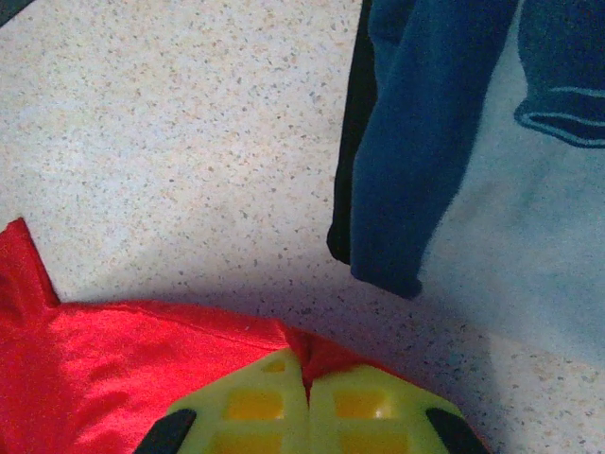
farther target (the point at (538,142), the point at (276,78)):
the point at (276,78)
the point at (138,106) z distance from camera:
28.0cm
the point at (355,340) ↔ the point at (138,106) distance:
23.2cm
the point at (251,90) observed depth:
23.0cm
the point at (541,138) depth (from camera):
10.0cm
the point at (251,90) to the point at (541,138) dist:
17.4cm
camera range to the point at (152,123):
27.5cm
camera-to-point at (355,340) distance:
21.9cm
